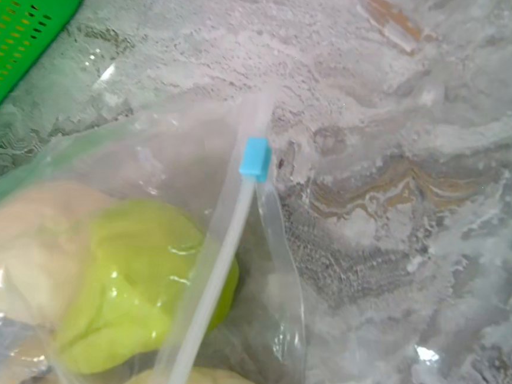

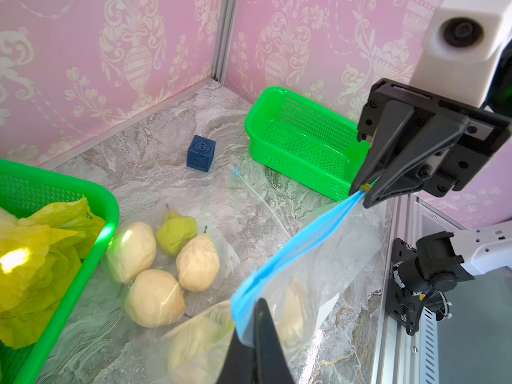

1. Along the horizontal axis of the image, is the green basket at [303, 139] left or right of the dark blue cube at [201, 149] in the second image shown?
Right
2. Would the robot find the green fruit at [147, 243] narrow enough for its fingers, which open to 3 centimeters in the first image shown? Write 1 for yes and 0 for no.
0
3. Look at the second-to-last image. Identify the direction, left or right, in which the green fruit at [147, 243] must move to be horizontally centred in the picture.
Right
